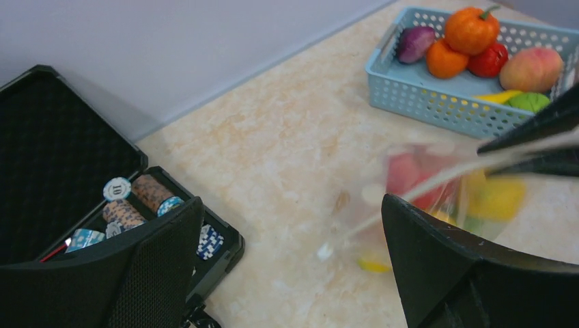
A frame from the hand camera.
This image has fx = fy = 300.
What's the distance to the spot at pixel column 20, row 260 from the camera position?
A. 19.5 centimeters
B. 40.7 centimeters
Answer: B.
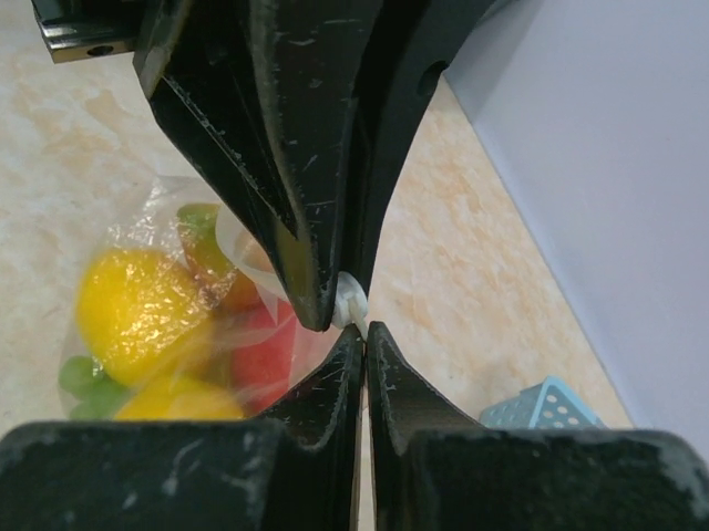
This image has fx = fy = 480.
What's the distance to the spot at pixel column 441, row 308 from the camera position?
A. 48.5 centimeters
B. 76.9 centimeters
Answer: A.
